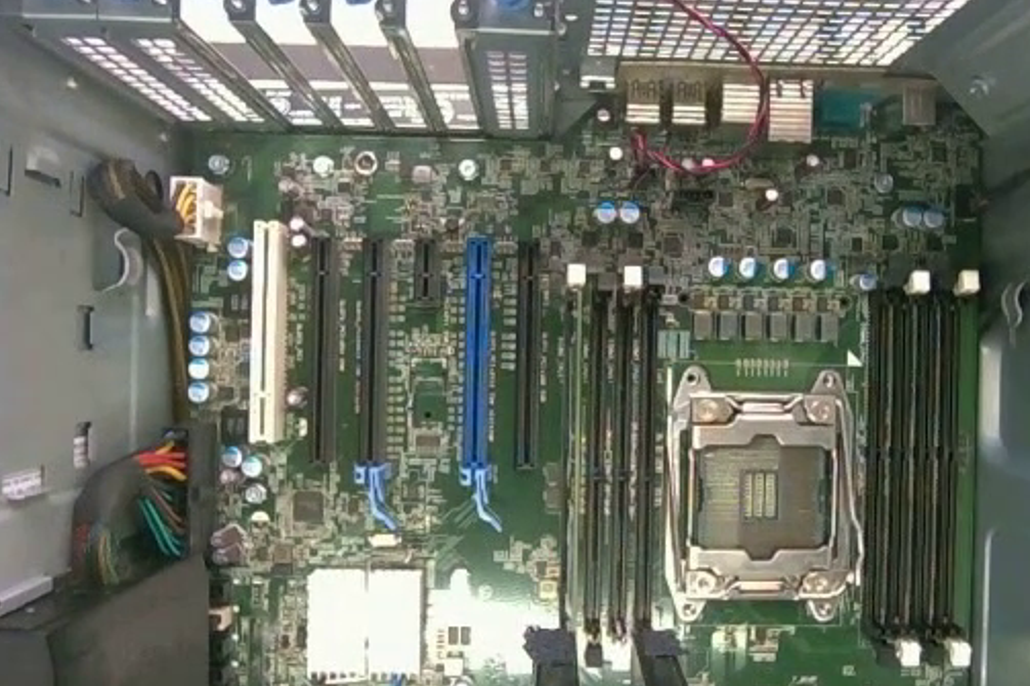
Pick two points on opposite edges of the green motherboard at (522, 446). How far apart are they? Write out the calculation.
Real span ~ 26.2 cm
Endpoints: (226, 455), (866, 437)
Span in the image = sqrt((866 - 226)**2 + (455 - 437)**2) = 640 px
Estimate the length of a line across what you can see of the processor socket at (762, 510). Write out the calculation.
Real span ~ 8.4 cm
Endpoints: (762, 394), (762, 598)
Span in the image = 598 - 394 = 204 px
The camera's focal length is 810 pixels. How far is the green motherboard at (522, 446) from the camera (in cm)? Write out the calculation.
Depth = focal length * real span / span in the image = 810 * 26.2 / 640 = 33.2 cm
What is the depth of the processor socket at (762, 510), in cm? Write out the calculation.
Depth = focal length * real span / span in the image = 810 * 8.4 / 204 = 33.4 cm
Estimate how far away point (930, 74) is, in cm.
28.8
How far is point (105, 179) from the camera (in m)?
0.262
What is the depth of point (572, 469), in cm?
33.0
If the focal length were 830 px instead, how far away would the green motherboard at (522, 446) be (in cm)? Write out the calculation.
Depth = focal length * real span / span in the image = 830 * 26.2 / 640 = 34.0 cm
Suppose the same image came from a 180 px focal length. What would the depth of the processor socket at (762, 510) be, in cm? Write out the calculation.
Depth = focal length * real span / span in the image = 180 * 8.4 / 204 = 7.4 cm
